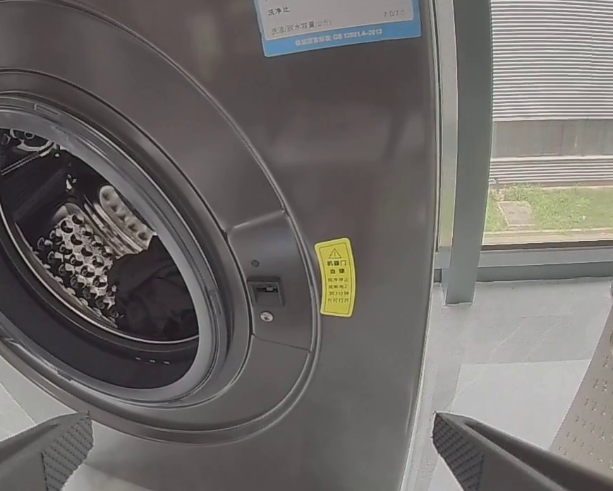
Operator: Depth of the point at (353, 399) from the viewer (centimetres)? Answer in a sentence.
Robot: The z-distance from the camera to the point at (353, 399) is 26.9 centimetres.
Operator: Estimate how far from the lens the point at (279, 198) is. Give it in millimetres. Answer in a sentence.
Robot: The depth of the point at (279, 198) is 187 millimetres.
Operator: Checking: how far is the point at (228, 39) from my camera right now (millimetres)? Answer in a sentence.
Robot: The point at (228, 39) sits 145 millimetres from the camera.
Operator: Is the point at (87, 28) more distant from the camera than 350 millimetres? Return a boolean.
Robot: false
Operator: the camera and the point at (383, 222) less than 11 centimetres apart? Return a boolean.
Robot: false
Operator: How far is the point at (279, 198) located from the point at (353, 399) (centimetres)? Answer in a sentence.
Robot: The distance separating the point at (279, 198) and the point at (353, 399) is roughly 17.0 centimetres.
